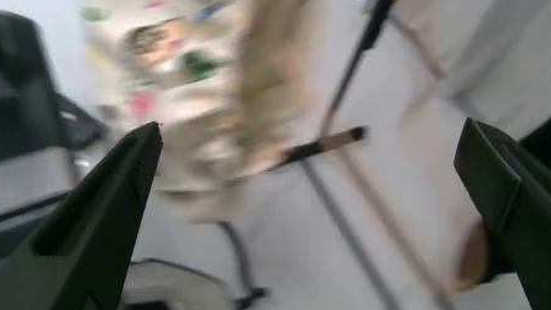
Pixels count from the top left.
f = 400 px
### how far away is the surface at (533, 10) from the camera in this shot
~1.278 m

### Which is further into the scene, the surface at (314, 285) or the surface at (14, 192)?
the surface at (314, 285)

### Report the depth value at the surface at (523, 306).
~1.142 m

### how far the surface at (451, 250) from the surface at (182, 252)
~0.797 m

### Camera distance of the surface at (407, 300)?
~1.098 m

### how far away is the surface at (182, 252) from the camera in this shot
~1.066 m

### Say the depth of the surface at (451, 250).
~1.213 m

